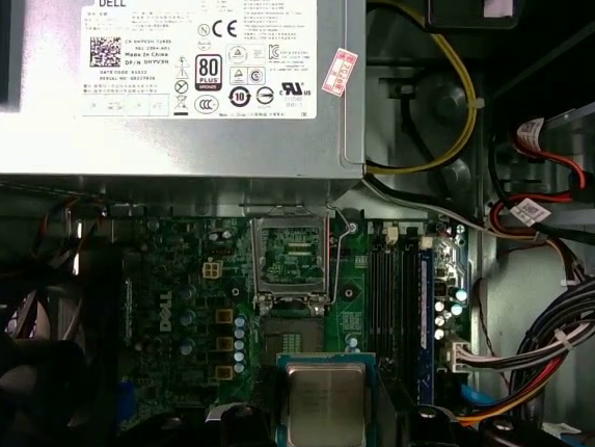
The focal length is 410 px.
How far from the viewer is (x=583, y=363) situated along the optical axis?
0.943ft

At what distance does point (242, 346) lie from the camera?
0.872ft

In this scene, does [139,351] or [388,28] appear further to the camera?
[139,351]

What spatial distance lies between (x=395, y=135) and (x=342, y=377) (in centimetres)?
18.7

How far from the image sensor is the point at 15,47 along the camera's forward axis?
0.134m

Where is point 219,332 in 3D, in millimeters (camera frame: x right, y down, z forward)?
(-52, 72, 273)

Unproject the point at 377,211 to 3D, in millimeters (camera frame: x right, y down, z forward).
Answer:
(55, -8, 283)

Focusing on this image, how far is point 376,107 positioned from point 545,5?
0.406 feet

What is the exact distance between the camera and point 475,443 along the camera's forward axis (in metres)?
0.104

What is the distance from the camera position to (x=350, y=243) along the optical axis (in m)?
0.274

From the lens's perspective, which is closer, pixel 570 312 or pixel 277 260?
pixel 570 312

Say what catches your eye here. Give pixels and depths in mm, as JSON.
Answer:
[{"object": "supply", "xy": [180, 153], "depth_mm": 134}, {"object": "board", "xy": [180, 308], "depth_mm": 274}, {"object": "cpu", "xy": [326, 403], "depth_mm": 152}]

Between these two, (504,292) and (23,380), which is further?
(504,292)

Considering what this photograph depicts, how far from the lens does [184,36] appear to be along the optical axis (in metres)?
0.134

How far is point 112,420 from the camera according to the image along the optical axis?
218 mm

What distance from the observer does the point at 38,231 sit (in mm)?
193

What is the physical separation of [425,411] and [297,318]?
0.548 feet

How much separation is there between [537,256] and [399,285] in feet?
0.342
